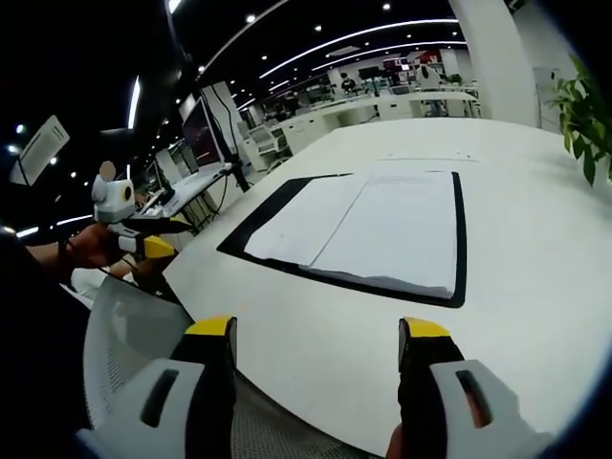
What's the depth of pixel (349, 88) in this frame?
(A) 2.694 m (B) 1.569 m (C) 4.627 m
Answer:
C
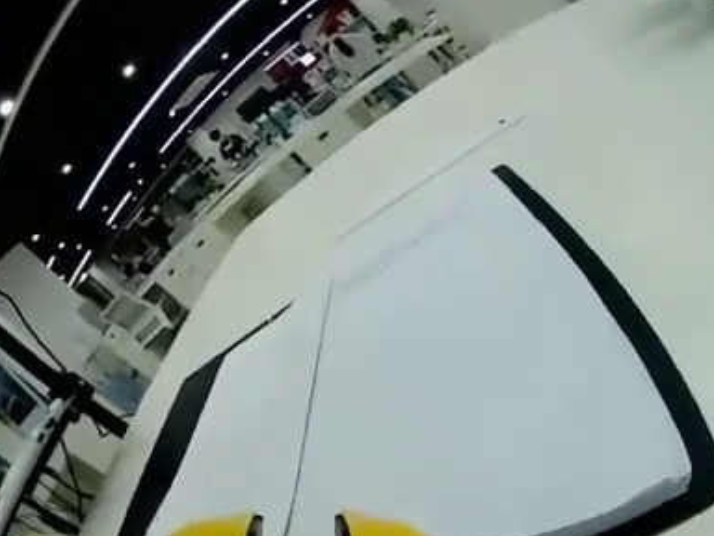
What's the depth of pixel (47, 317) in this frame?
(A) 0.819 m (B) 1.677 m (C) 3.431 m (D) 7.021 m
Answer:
C
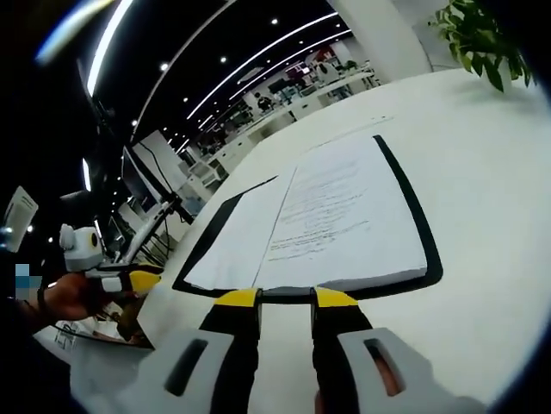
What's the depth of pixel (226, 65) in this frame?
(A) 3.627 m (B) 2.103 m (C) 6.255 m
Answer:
A
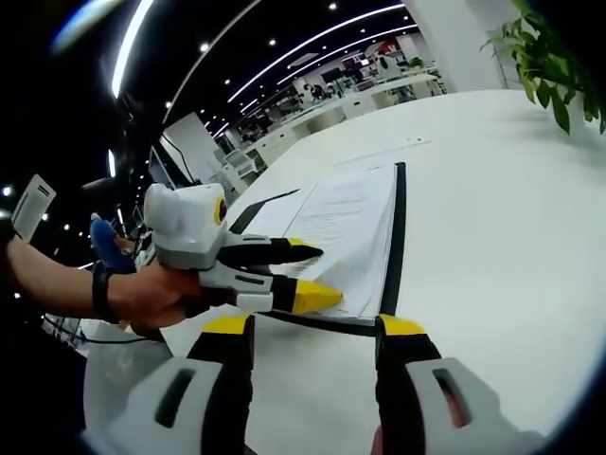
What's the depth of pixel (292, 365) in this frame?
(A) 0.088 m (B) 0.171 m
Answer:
B
